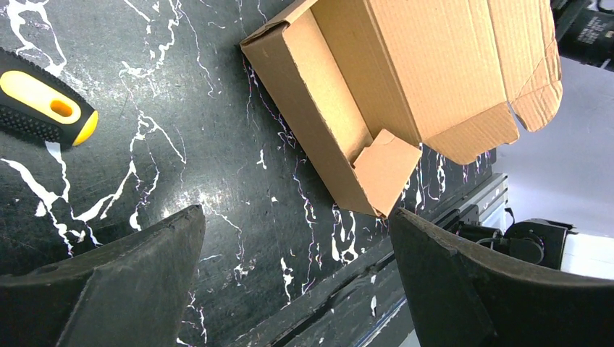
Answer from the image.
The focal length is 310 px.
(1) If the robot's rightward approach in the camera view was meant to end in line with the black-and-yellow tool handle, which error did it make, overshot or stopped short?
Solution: overshot
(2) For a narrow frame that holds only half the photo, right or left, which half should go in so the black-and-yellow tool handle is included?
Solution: left
